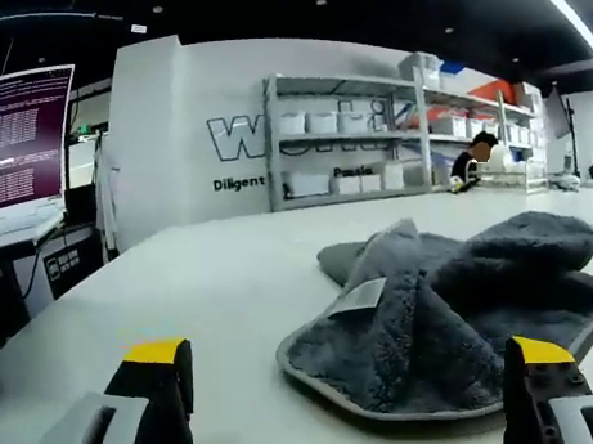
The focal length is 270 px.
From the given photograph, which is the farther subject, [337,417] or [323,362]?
[323,362]

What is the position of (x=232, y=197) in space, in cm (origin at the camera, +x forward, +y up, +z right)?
(268.7, 24.2, -65.0)

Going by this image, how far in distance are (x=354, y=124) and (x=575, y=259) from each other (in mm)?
2541

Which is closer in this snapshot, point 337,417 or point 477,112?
point 337,417

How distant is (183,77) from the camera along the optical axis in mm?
2395

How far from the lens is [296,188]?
2508mm

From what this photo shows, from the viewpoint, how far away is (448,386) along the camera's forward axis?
0.11m

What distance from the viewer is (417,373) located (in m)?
0.13

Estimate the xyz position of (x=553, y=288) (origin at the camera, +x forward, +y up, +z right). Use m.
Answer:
(0.142, -0.056, 0.204)

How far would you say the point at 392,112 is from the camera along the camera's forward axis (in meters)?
2.92

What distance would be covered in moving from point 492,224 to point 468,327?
47.6cm

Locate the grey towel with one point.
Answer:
[462, 309]

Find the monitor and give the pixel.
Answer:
(0, 147)

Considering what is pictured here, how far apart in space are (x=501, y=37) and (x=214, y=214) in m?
4.21

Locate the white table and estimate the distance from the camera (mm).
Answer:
[185,291], 339 mm

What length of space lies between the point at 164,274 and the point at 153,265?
8.5 centimetres

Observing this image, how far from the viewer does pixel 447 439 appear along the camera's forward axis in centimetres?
8.5

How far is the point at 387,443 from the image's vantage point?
95mm

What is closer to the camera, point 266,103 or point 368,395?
point 368,395

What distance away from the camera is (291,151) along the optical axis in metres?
2.76
